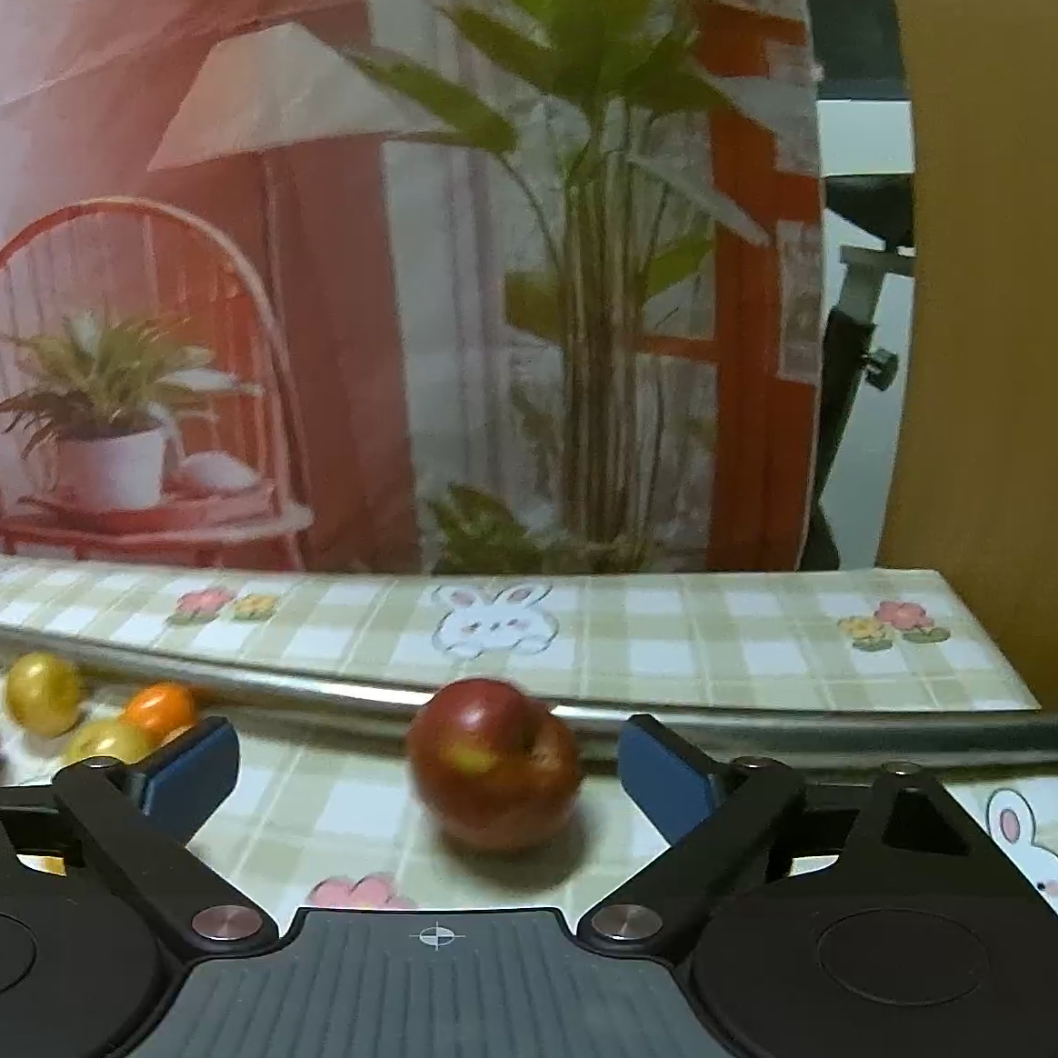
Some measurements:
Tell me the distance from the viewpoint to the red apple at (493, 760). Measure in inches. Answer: 8.9 in
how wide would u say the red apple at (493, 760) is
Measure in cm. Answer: 6.8 cm
